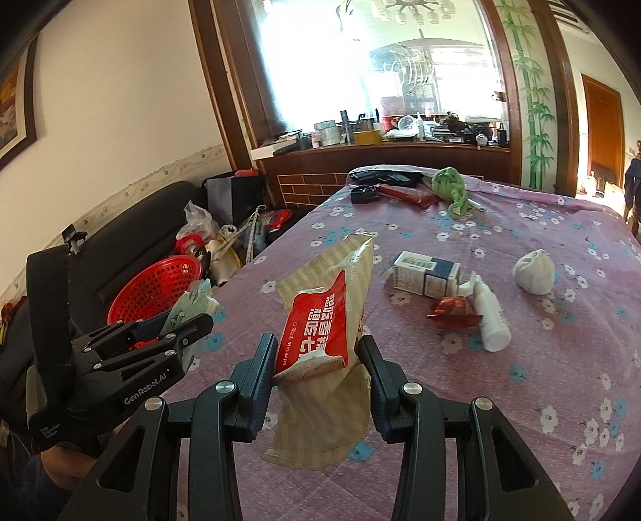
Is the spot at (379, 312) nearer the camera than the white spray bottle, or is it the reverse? white spray bottle
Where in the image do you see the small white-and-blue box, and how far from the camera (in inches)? (425, 273), 10 inches
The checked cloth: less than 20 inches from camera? not in this picture
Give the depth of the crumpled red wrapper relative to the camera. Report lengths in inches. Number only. 8
